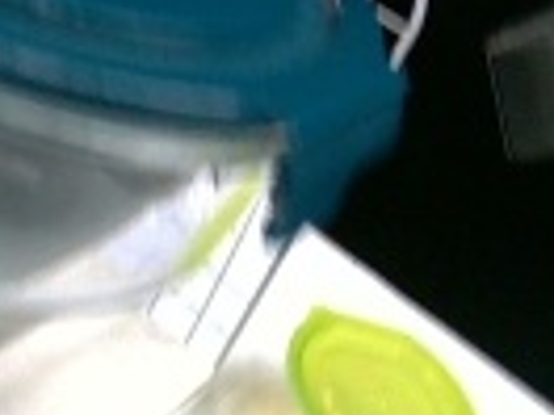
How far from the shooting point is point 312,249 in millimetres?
612

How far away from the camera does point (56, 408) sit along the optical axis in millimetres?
401

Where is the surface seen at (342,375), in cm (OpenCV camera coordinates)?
(3.0, 8.0, 43.5)

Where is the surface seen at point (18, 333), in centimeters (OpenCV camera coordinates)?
(-12.3, 6.0, 42.5)

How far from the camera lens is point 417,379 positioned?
457 millimetres

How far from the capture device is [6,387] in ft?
1.305

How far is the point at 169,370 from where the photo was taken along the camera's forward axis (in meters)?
0.451

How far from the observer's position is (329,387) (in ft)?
1.389

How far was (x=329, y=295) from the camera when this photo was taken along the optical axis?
1.901 feet

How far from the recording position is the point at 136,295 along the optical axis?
18.98 inches

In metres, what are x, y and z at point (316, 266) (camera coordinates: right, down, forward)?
(0.025, 0.039, 0.600)

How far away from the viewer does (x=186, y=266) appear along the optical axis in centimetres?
53.0
